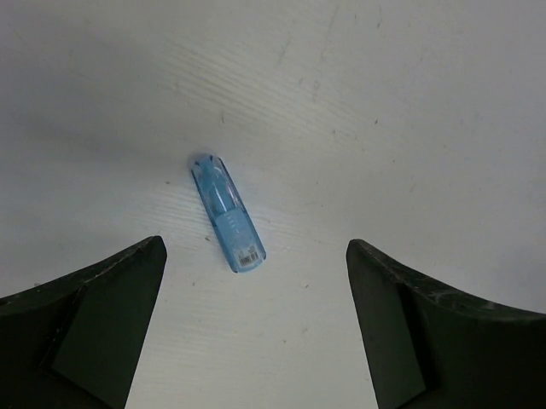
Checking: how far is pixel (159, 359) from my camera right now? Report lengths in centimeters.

25.0 centimeters

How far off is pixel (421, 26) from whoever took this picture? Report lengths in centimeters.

22.5 centimeters

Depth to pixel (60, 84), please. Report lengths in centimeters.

17.2 centimeters

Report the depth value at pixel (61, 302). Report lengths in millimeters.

77 millimeters

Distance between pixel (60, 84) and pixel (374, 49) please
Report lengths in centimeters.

19.0 centimeters

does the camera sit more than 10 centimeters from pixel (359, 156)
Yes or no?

yes

